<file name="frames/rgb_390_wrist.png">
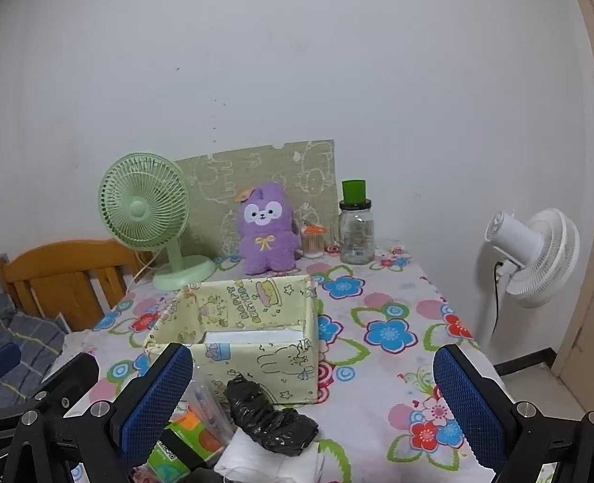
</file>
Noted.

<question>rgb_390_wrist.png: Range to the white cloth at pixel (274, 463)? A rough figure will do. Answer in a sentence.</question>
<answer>The white cloth at pixel (274, 463) has a depth from the camera of 8 inches.</answer>
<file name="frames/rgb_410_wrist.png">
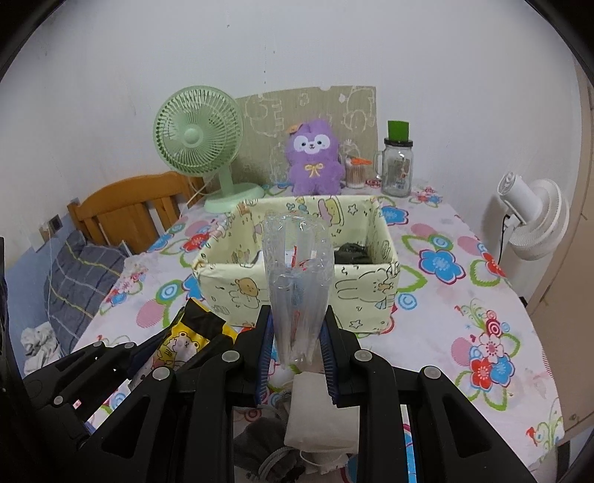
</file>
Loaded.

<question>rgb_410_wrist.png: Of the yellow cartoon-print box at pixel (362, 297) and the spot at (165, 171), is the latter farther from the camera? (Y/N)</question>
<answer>Y</answer>
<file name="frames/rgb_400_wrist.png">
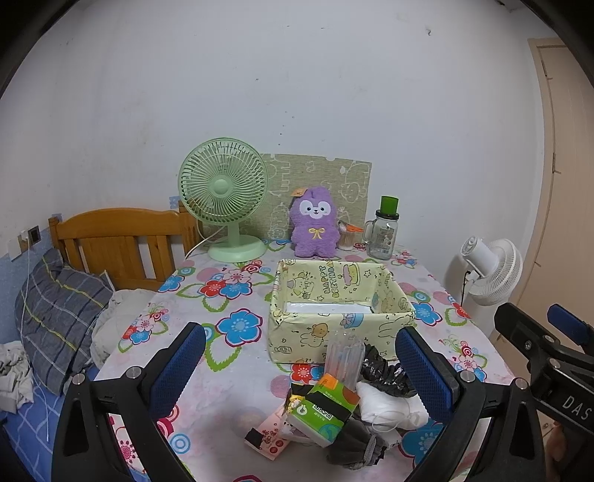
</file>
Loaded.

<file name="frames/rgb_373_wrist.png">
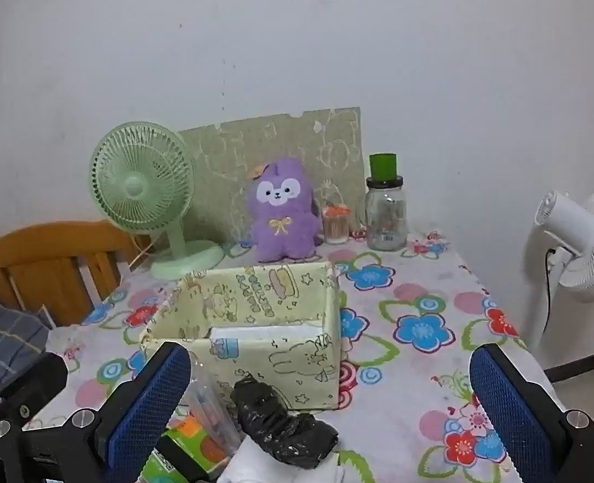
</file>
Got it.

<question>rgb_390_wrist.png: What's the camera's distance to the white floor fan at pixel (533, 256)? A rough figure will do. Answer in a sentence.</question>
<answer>The camera is separated from the white floor fan at pixel (533, 256) by 23 inches.</answer>
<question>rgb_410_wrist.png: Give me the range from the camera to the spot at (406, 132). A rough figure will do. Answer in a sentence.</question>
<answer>The spot at (406, 132) lies at roughly 17 inches from the camera.</answer>
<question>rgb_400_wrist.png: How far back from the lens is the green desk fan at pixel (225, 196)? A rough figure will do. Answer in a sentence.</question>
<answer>The estimated depth of the green desk fan at pixel (225, 196) from the camera is 19 inches.</answer>
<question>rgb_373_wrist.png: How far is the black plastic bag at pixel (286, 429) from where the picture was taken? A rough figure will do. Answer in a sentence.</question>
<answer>The black plastic bag at pixel (286, 429) lies at roughly 10 inches from the camera.</answer>
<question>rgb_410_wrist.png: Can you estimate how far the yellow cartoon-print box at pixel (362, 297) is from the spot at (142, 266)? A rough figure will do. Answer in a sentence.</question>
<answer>Taking depth into account, the spot at (142, 266) and the yellow cartoon-print box at pixel (362, 297) are 17 inches apart.</answer>
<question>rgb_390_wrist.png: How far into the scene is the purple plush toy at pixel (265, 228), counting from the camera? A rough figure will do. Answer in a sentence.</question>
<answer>The photo places the purple plush toy at pixel (265, 228) at a depth of 26 inches.</answer>
